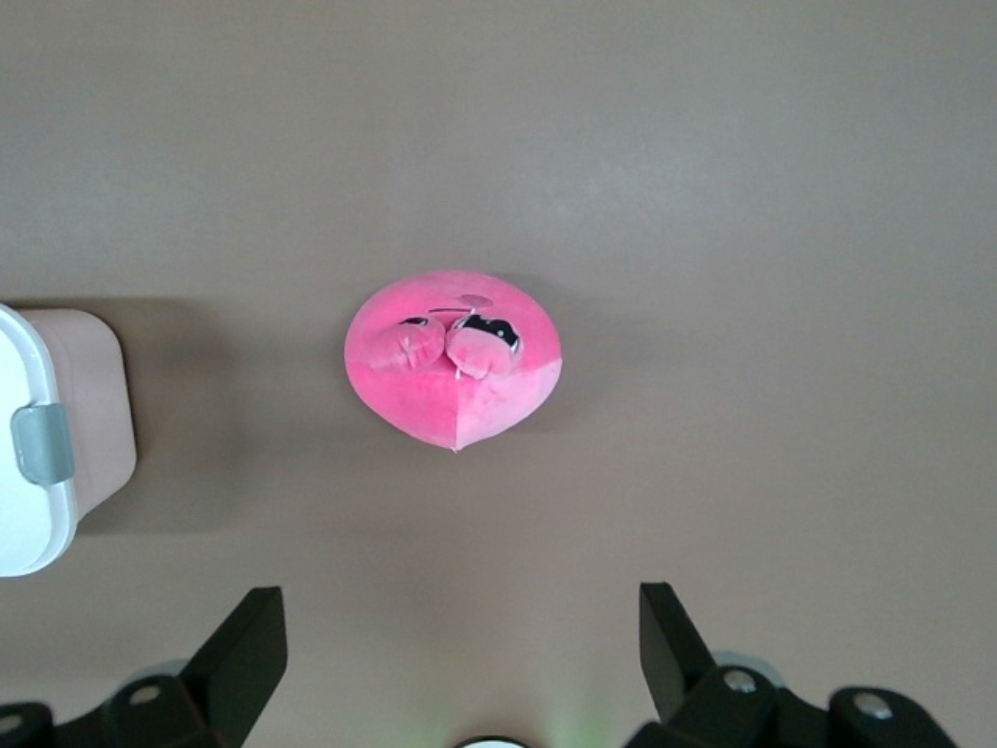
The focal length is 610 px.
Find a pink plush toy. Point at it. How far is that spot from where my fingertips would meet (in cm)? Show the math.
Where the fingertips would meet: pixel (462, 596), depth ≈ 16.4 cm
Pink plush toy: pixel (452, 349), depth ≈ 43.2 cm
Ahead = object depth − fingertip depth = 43.2 − 16.4 = 26.8 cm
Right of the fingertips ≈ -2.5 cm
Down from the fingertips ≈ -7.9 cm
Distance = √(ahead² + right² + down²) = √(26.8² + (-2.5)² + (-7.9)²) = 28.1 cm
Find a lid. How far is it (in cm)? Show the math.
Pixel: (36, 448)
Opposite edges: (38, 337), (38, 569)
Size in the image = 569 − 337 = 232 px
True size ≈ 19.7 cm
Depth = focal length × true size ÷ size in the image = 610 × 19.7 ÷ 232 = 51.8 cm
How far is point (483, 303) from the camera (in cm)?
47.2
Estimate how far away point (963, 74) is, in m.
0.54
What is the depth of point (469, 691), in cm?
68.6
